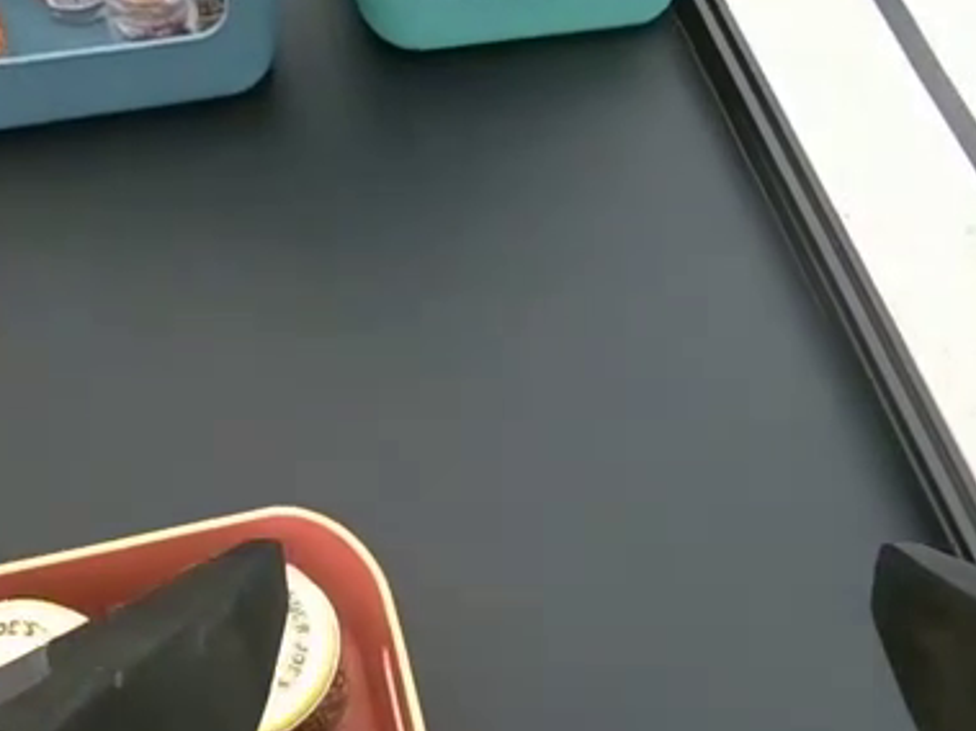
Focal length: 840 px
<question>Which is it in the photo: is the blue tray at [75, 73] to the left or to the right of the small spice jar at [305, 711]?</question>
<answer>left</answer>
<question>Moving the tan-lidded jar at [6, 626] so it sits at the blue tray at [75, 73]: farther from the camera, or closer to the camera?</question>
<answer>farther</answer>
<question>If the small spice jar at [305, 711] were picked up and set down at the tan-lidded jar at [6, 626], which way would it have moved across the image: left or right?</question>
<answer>left</answer>
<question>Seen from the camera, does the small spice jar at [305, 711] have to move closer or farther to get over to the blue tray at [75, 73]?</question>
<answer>farther</answer>
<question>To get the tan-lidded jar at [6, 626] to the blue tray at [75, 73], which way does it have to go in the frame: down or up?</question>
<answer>up</answer>
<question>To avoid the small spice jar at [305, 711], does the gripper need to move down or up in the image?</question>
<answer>up</answer>
